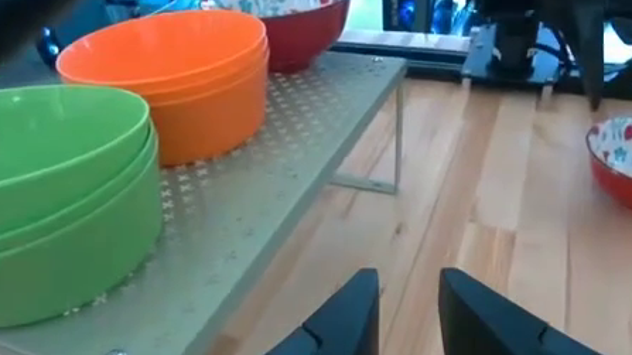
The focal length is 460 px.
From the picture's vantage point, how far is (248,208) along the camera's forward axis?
24.7 centimetres

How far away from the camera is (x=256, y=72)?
0.909 ft

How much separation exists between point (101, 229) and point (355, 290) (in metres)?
0.129

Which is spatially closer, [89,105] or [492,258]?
[89,105]

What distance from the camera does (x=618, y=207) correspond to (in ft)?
1.320

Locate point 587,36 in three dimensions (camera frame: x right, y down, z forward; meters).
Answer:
(0.158, -0.083, 0.256)

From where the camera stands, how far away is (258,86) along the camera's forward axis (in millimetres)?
286

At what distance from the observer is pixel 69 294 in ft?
0.631

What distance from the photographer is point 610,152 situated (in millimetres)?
430

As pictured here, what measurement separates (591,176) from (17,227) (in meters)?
0.477

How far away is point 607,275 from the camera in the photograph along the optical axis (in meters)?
0.340

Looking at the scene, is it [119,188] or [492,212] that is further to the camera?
[492,212]

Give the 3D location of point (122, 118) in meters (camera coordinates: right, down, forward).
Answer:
(-0.091, -0.028, 0.232)

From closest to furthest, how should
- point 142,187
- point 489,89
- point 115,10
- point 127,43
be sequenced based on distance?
point 142,187 < point 127,43 < point 489,89 < point 115,10

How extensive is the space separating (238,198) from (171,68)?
13.0 centimetres

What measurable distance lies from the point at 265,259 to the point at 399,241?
0.208m

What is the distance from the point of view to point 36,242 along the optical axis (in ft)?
0.551

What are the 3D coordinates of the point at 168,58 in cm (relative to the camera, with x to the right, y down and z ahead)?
(-9.9, -8.0, 33.3)

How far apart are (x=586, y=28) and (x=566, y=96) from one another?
1.229 ft

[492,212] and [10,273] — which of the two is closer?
[10,273]

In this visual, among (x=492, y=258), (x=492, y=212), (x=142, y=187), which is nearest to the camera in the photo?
(x=142, y=187)

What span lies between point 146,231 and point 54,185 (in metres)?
0.053

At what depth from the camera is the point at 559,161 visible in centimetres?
47.0
